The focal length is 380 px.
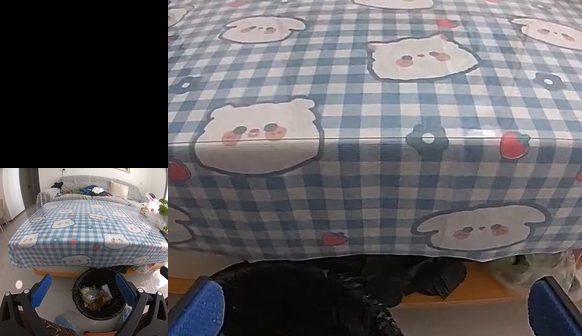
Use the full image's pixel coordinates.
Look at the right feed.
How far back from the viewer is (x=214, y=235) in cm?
34.9

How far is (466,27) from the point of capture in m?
0.394

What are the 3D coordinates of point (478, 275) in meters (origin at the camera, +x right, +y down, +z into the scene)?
(0.145, 0.151, 0.506)

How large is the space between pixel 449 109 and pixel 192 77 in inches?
9.77

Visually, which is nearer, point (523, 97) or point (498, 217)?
point (523, 97)

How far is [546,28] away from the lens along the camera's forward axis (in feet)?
1.311

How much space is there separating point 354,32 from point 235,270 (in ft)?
0.993

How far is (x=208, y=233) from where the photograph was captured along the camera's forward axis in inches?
13.69

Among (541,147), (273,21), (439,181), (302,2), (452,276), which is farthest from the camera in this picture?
(452,276)

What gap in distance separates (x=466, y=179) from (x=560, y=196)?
0.095 meters

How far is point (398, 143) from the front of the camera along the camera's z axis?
0.881 feet

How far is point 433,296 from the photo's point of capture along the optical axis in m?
0.490

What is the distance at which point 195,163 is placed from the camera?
27.8 cm

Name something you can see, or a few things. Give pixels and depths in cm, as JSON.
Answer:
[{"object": "table", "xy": [493, 171], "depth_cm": 28.2}]

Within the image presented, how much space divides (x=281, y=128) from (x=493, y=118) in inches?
6.38

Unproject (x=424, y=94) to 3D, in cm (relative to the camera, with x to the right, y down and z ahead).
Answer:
(4.1, -6.0, 30.5)

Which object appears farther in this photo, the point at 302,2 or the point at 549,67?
the point at 302,2

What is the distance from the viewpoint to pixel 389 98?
30.1cm
